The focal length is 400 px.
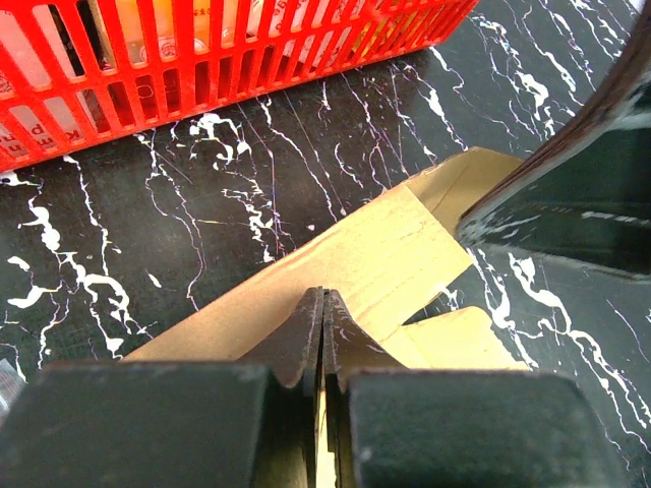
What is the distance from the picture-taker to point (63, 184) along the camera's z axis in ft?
0.761

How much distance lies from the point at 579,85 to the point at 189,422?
0.502 m

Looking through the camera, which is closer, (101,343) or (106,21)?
(106,21)

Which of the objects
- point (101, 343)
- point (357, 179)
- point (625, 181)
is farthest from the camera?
point (357, 179)

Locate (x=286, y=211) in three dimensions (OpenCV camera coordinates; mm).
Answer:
(-27, -24, 265)

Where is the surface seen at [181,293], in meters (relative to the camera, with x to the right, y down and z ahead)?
(-0.084, 0.026, 0.228)

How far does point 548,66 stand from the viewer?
0.408 m

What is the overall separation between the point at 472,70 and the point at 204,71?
25.7 cm

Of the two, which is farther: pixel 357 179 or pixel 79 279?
pixel 357 179

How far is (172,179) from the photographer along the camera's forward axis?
252 mm

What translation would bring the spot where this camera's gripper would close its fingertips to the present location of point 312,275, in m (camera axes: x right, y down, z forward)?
(-0.004, -0.009, 0.007)

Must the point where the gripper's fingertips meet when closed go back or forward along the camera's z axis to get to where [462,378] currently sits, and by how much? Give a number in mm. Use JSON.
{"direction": "back", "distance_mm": 116}

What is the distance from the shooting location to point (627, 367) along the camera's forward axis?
0.296 metres

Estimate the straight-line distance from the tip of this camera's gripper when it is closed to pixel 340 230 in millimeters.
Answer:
33

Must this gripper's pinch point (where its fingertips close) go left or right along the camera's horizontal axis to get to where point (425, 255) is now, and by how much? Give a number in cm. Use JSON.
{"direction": "right", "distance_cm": 4.4}

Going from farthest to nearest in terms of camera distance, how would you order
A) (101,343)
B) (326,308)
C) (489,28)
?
(489,28) > (101,343) > (326,308)

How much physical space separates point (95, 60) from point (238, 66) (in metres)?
0.079

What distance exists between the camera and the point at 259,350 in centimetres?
8.7

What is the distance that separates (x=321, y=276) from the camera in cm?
15.7

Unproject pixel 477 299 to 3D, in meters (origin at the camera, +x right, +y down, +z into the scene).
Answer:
(0.107, 0.037, 0.282)

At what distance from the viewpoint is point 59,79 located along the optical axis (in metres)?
0.177

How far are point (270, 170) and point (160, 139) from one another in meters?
0.074

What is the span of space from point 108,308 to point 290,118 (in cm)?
17.7

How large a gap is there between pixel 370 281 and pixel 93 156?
0.638ft

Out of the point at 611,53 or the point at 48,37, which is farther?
the point at 611,53

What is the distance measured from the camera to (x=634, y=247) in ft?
0.501

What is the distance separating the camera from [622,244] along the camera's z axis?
0.509 feet
